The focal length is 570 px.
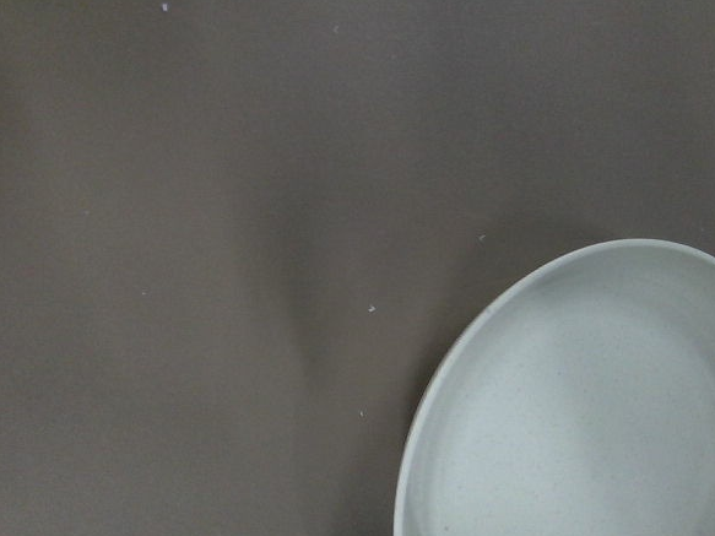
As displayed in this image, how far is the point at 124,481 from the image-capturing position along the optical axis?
19.5 cm

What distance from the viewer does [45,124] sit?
0.187 m

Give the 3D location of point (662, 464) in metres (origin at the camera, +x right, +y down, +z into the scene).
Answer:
(0.140, 0.090, 0.258)

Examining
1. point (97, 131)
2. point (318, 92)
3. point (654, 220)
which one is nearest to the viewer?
point (97, 131)

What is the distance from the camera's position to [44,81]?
0.186 m

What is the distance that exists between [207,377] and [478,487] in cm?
11.7

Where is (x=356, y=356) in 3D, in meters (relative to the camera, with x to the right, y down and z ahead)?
(0.000, 0.034, 0.218)

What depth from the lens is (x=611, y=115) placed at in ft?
0.817

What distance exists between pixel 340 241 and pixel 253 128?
5.1cm

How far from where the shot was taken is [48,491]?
0.619 feet

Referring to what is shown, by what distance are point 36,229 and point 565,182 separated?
0.203 meters

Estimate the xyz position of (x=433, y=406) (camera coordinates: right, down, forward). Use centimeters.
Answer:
(2.7, 5.0, 20.5)

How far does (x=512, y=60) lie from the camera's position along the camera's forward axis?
0.769 feet

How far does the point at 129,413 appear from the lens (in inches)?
7.70

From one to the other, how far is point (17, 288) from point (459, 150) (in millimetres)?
165

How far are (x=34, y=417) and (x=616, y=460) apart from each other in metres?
0.232

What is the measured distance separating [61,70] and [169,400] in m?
0.115

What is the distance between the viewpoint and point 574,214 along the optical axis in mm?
245

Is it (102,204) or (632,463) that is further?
(632,463)

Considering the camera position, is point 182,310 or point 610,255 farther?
point 610,255

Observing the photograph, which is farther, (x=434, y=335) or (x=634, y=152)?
(x=634, y=152)

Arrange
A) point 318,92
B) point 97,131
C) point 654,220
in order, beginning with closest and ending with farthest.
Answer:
point 97,131 < point 318,92 < point 654,220

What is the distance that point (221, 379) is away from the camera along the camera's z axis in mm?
204
